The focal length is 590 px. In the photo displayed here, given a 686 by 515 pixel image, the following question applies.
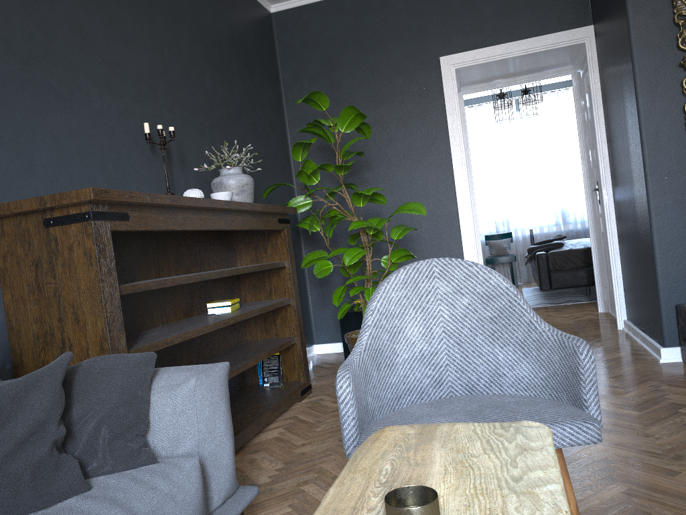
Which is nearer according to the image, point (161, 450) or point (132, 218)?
point (161, 450)

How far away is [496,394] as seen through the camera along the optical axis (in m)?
1.68

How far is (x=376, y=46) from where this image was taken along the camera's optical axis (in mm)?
4860

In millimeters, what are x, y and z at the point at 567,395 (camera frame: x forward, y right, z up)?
(1540, 581, -332)

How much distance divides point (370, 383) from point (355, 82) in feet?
12.4

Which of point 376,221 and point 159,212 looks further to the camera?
point 376,221

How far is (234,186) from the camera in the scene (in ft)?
10.7

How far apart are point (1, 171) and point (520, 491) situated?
2106 millimetres

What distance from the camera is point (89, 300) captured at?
196 centimetres

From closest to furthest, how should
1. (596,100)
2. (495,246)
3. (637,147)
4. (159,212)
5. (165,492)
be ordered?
(165,492) < (159,212) < (637,147) < (596,100) < (495,246)

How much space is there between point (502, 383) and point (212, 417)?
821mm

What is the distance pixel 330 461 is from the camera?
8.16ft

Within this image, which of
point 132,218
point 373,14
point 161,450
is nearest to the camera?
point 161,450

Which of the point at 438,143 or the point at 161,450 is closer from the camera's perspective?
the point at 161,450

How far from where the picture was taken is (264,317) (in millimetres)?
3763

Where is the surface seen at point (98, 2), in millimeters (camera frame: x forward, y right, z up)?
(2794, -1152, 1244)

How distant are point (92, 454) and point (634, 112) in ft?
11.0

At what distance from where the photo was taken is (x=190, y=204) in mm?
2469

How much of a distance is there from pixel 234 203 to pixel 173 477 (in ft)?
5.50

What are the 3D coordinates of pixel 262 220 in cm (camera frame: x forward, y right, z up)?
(330, -45, 26)

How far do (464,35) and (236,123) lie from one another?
1.95m

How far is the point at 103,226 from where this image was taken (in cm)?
199

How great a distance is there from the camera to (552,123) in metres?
8.75
